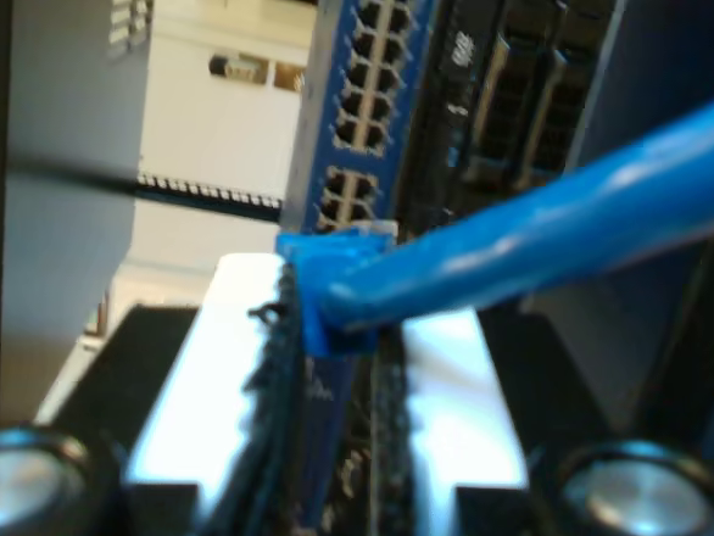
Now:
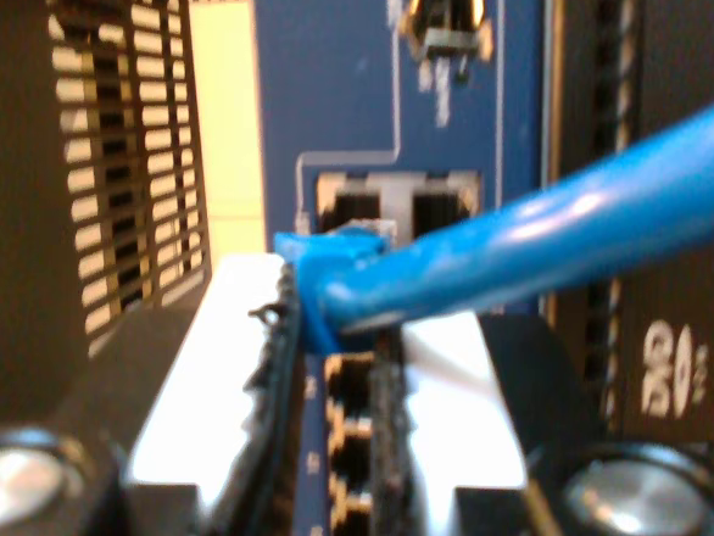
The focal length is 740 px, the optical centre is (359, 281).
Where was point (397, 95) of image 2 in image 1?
out of view
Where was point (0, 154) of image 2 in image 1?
out of view
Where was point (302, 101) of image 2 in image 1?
out of view
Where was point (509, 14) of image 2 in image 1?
out of view
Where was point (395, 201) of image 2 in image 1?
out of view
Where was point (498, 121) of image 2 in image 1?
out of view
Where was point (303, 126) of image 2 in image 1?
out of view
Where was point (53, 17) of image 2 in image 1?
out of view
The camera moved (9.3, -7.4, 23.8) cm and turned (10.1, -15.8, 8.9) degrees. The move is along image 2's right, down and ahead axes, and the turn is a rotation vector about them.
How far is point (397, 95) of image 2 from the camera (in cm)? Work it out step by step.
Same point in image 1: out of view, so can't triangulate
Estimated depth ~ 11.6 cm
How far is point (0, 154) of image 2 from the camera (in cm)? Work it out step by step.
Same point in image 1: out of view, so can't triangulate
Estimated depth ~ 30.0 cm
